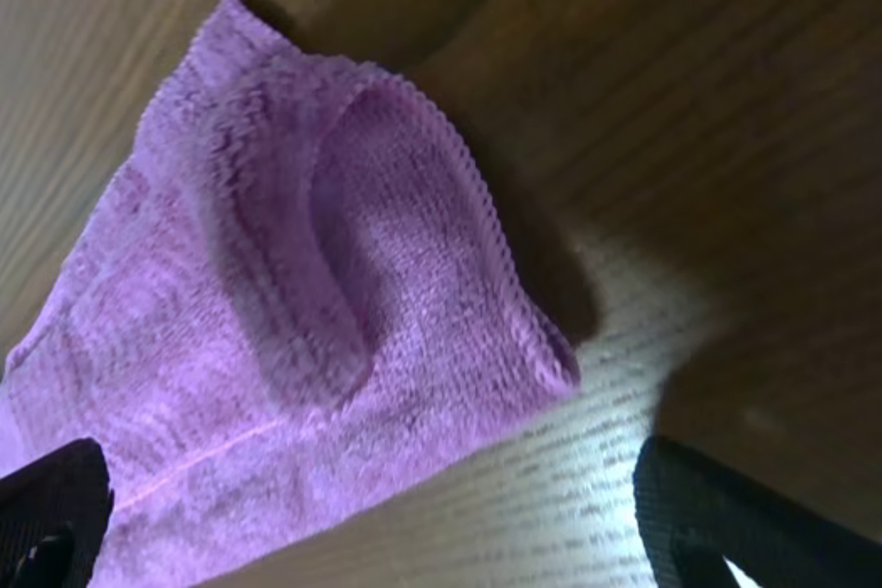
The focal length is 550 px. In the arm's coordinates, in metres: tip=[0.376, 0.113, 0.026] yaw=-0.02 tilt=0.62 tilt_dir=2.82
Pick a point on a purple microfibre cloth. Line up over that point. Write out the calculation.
Purple microfibre cloth: at (291, 341)
Going straight down, the gripper lands at: (436, 419)
Offset right in the picture ~ -0.020 m
Offset up in the picture ~ 0.021 m
Picture right, in the arm's axes = (cos(yaw), sin(yaw)) = (cos(-0.02), sin(-0.02)) = (1.000, -0.020)
Picture up, in the arm's axes = (-sin(yaw), cos(yaw)) = (0.020, 1.000)
Move = offset right * picture right + offset up * picture up = -0.020 * (1.000, -0.020) + 0.021 * (0.020, 1.000) = (-0.020, 0.021) m
Target = tip + move = (0.376, 0.113) + (-0.020, 0.021) = (0.356, 0.134) m
Length of the move = sqrt((-0.020)**2 + 0.021**2) = 0.029 m
Lined up already (within 0.02 m)? 0.029 >= 0.02, so no
